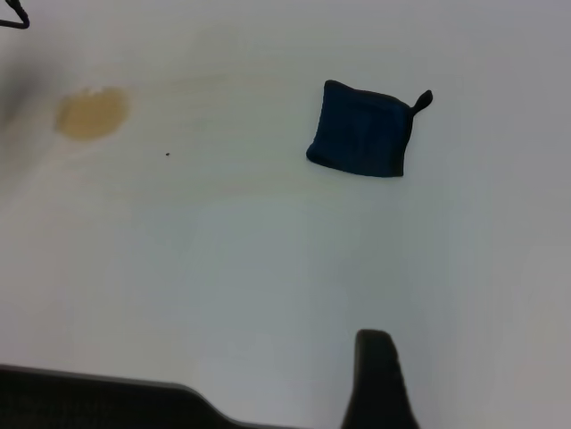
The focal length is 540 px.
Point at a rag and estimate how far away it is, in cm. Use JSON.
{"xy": [362, 135], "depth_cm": 61.6}
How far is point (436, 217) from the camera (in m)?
0.56
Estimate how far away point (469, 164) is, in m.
0.60
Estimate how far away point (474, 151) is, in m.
0.61
